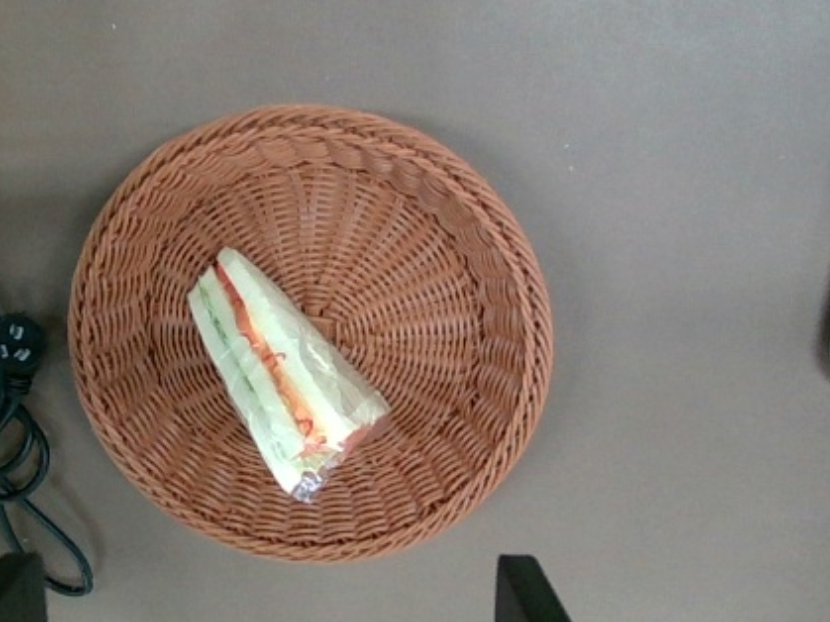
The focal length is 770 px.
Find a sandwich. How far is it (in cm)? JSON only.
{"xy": [284, 373], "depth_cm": 42.7}
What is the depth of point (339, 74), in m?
0.462
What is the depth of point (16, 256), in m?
0.512
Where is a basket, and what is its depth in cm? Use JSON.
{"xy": [448, 290], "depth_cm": 48.9}
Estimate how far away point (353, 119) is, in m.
0.418
